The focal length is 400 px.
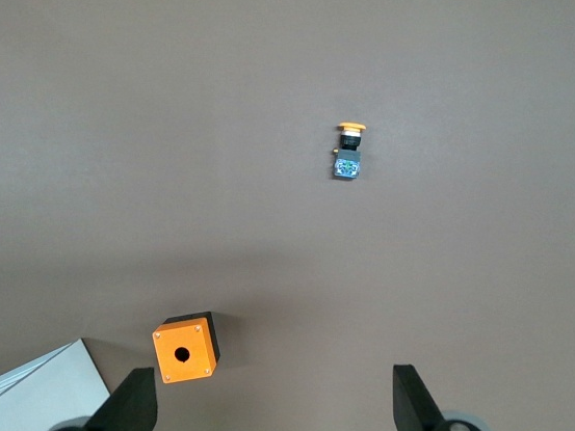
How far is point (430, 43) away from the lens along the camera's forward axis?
0.579m

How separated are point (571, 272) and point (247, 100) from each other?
559 mm

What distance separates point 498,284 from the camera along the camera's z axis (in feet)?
1.986

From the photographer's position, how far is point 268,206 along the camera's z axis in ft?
2.001

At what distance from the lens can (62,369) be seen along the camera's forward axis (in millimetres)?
567

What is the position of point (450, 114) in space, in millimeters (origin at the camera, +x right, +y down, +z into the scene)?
(241, -148, 587)

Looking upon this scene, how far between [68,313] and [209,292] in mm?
228

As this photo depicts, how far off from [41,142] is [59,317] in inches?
10.69

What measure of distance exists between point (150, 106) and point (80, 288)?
0.302 meters

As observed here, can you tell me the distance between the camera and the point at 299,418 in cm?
63.7

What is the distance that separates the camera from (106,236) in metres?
0.624

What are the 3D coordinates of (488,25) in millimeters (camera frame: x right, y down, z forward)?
(290, -275, 574)

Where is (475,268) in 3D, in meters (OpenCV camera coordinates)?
(0.289, 0.082, 0.605)

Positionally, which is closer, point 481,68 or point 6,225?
point 481,68

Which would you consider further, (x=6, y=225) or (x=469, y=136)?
(x=6, y=225)

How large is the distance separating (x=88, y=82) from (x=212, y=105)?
18.6 centimetres

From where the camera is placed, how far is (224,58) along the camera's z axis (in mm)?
594

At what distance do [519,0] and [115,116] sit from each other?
0.610 meters

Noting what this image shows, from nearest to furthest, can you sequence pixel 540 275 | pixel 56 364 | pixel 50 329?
pixel 56 364, pixel 540 275, pixel 50 329

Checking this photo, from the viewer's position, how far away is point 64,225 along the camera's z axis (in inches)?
24.63

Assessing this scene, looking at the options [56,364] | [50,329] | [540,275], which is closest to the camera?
[56,364]

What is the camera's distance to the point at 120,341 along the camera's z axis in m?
0.637

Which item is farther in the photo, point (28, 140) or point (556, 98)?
point (28, 140)
